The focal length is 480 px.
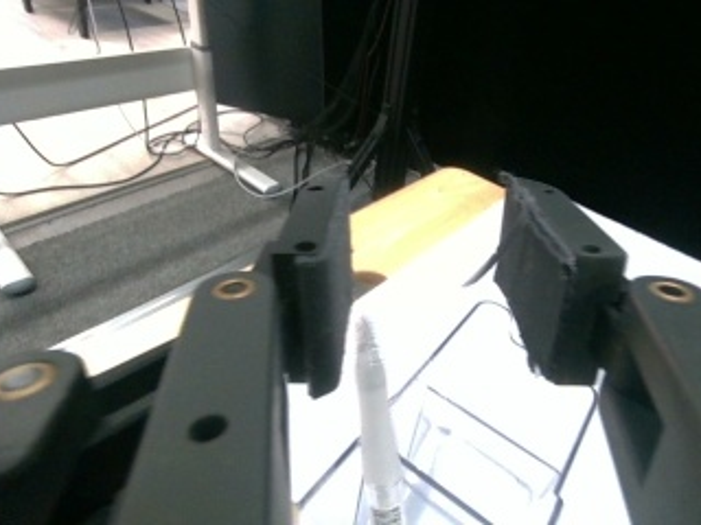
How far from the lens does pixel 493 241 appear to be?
42.5 centimetres

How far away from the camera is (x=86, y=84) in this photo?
4.857ft

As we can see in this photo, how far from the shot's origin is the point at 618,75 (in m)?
0.986

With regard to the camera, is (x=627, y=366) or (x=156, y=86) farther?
(x=156, y=86)

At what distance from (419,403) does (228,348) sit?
9.34 inches

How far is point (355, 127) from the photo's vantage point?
175.5cm

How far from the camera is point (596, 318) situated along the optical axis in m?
0.087

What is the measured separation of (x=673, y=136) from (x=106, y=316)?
4.477ft

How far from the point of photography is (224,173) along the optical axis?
179.4 centimetres

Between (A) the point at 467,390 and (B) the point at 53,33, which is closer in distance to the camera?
(A) the point at 467,390

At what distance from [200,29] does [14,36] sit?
1.669 m

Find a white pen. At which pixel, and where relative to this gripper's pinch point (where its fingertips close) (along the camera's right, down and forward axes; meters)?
(377, 421), offset (-0.006, 0.052, 0.034)

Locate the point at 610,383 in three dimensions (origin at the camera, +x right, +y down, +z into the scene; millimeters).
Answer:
(47, 22, 83)

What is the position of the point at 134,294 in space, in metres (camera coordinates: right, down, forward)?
(-0.547, 0.082, 1.268)

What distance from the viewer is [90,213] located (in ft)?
4.998

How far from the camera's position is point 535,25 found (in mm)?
1065

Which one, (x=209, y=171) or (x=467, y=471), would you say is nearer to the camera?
(x=467, y=471)

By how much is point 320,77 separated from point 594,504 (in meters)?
1.657
